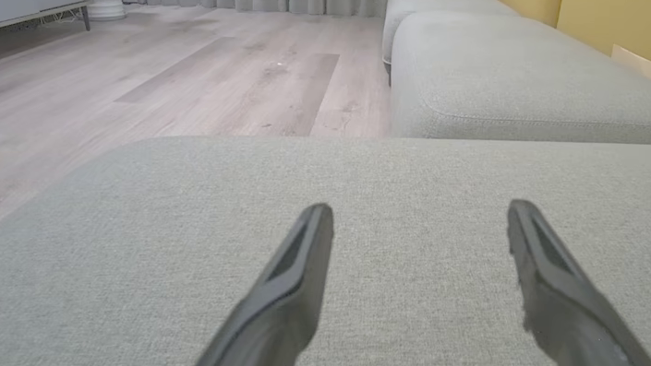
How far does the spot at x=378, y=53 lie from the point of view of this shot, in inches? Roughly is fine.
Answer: 100
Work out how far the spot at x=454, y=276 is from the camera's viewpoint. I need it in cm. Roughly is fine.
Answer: 29
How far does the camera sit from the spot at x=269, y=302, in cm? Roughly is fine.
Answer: 8
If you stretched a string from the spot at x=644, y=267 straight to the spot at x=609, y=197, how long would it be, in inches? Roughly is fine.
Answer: 4
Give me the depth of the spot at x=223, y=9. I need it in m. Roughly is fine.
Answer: 3.82
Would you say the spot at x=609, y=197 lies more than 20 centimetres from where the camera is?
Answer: Yes
